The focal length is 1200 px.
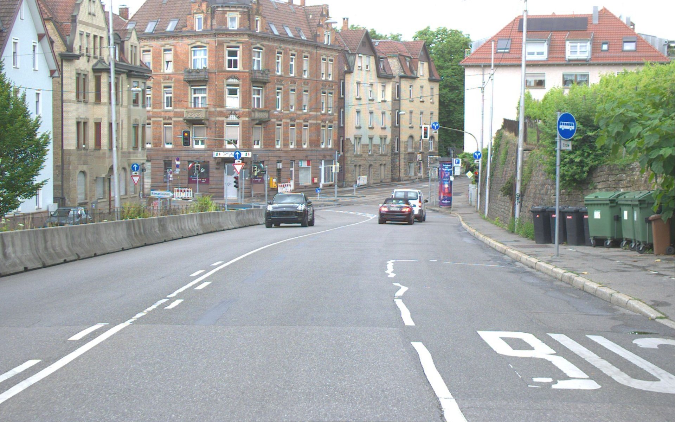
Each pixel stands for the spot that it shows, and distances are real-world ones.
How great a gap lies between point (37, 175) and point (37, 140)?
3.83ft

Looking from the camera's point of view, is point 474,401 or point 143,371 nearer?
point 474,401

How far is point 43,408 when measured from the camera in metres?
8.19

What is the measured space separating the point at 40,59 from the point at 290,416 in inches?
2681

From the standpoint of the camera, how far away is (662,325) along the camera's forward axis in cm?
1479

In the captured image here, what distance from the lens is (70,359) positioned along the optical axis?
10687mm

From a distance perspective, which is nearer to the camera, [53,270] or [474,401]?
[474,401]

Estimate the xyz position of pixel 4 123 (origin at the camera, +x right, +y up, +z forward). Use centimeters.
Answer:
(-983, 244, 3579)

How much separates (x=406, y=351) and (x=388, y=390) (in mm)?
2186

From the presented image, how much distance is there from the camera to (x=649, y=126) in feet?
80.3

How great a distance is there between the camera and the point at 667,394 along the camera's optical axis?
30.6ft

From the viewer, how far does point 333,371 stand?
9.99 m

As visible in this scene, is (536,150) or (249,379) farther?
(536,150)

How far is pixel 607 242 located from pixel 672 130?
7959mm

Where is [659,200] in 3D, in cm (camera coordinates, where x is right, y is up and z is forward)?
(751, 14, 2792)

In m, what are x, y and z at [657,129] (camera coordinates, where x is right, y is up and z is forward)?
(6.25, 1.48, 23.38)

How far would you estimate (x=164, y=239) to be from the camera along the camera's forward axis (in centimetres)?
3755

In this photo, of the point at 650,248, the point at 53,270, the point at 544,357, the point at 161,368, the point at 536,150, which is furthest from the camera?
the point at 536,150

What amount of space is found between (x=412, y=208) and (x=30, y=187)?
94.8ft

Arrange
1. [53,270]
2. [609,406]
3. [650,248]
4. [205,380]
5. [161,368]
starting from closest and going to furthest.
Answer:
[609,406], [205,380], [161,368], [53,270], [650,248]

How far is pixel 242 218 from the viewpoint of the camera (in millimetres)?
54264

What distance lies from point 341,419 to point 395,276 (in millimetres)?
13582

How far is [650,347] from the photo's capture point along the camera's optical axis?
1231cm
